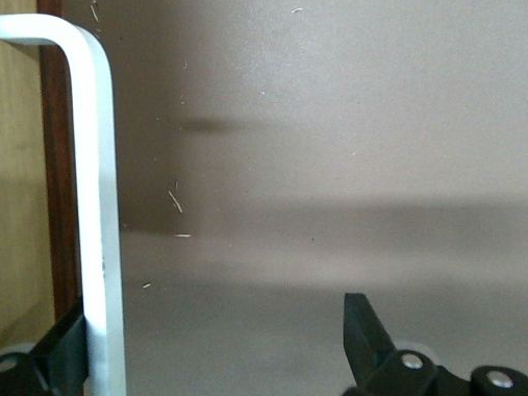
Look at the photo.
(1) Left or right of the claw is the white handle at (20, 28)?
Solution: left
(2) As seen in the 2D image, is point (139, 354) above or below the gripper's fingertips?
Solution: below
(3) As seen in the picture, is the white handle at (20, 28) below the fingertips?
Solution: no
